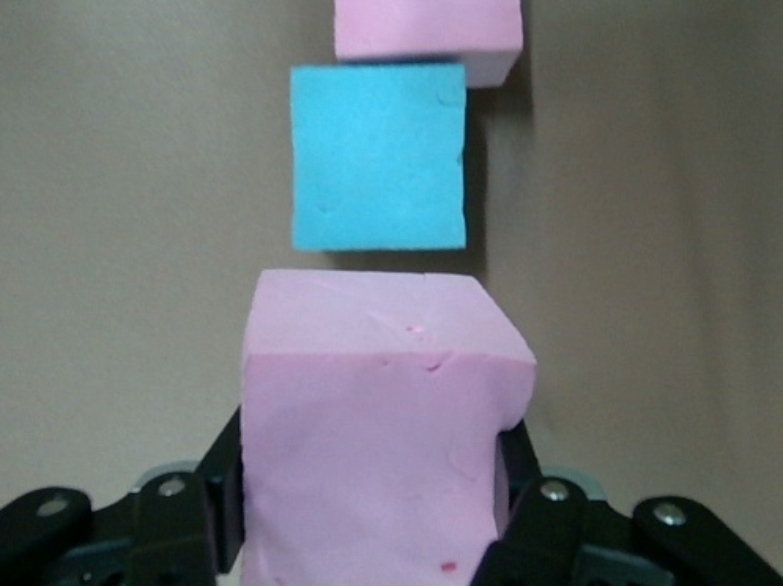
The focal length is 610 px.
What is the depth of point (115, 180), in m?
0.255
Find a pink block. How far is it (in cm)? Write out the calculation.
Location: (386, 378)
Opposite edges: (243, 430), (500, 430)
Size in the image = 500 − 243 = 257 px
Real size ≈ 5.5 cm
Depth = focal length × real size / size in the image = 610 × 5.5 / 257 = 13.1 cm
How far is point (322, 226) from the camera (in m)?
0.204
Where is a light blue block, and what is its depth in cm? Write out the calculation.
Location: (378, 128)
Opposite edges: (378, 66), (378, 249)
Size in the image = 249 − 66 = 183 px
Real size ≈ 6.1 cm
Depth = focal length × real size / size in the image = 610 × 6.1 / 183 = 20.3 cm
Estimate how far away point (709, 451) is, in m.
0.276
